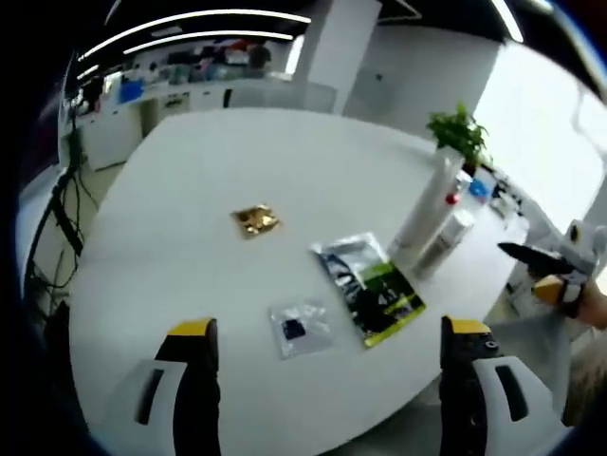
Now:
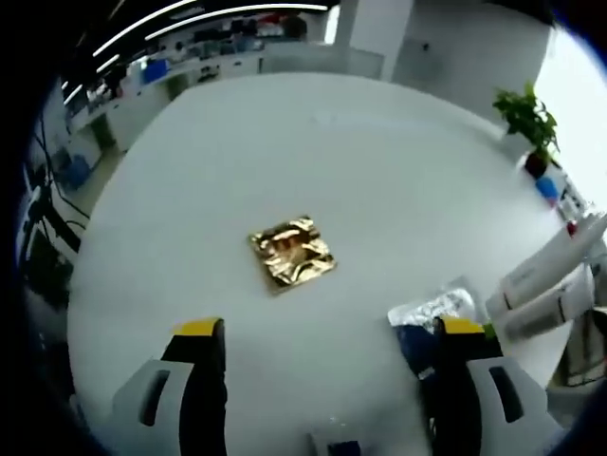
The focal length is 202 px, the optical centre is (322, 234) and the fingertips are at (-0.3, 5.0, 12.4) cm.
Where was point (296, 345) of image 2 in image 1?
[260, 262]
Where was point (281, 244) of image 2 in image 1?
[251, 215]
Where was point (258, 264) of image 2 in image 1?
[238, 225]
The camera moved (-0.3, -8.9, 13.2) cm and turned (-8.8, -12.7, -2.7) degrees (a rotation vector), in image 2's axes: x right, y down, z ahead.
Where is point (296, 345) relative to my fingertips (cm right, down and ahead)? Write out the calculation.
Same point in image 1: (260, 262)
Lens distortion: too large to triangulate
Depth by eye ≈ 13.3 cm
Right of the camera ≈ -2.0 cm
Down from the camera ≈ 8.3 cm
Offset = (right, down, depth) − fingertips = (-2.0, 8.3, 13.3) − (-0.3, 5.0, 12.4) = (-1.7, 3.3, 0.9) cm
Between the fingers? no
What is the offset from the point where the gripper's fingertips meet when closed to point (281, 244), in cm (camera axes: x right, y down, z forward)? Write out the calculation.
Same point in image 1: (251, 215)
Lens distortion: small
Without the rotation = (251, 215) rotated by (8.8, 12.7, 2.7) degrees = (299, 182)
Shift in y = 182 − 244 = -62 px
Pixels from centre = 182 − 234 = -52 px
Depth = (focal length × move down − pixels from centre × move ahead) ÷ shift = (202 × (-8.9) − (-52) × 13.2) ÷ (-62) = (-1797.8 − (-686.4)) ÷ (-62) = -1111.4 ÷ (-62) = 17.9 cm
Right of the camera = (x − centre x) × depth ÷ focal length = (281 − 322) × 17.9 ÷ 202 = -3.6 cm
Down from the camera = (y − centre y) × depth ÷ focal length = (244 − 234) × 17.9 ÷ 202 = 0.9 cm
Offset = (right, down, depth) − fingertips = (-3.6, 0.9, 17.9) − (-0.3, 5.0, 12.4) = (-3.3, -4.1, 5.5) cm
Between the fingers? no
